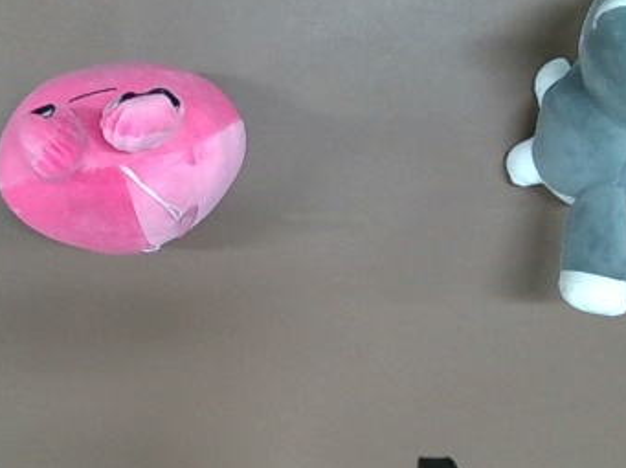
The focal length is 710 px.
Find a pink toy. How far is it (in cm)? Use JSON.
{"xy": [118, 155], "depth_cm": 47.5}
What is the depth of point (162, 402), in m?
0.668
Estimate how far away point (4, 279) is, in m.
0.650
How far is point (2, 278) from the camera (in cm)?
65.0
